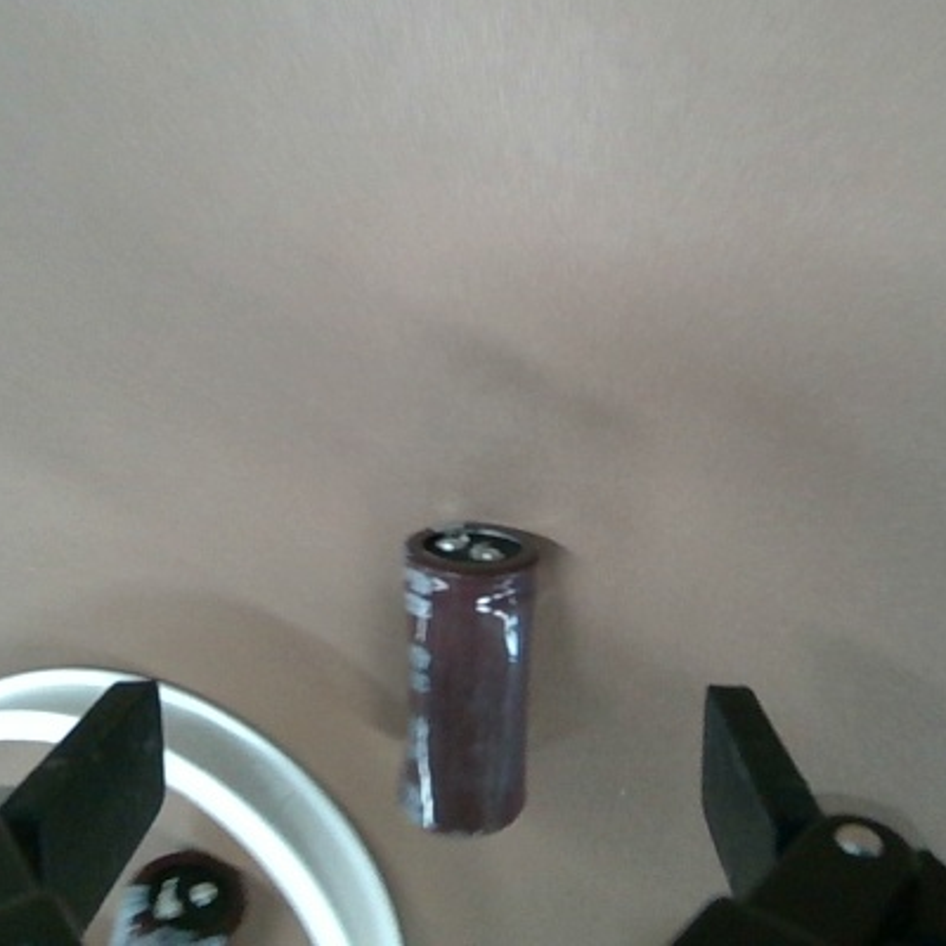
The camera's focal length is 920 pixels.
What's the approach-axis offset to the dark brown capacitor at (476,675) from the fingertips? Approx. 2.8 centimeters.
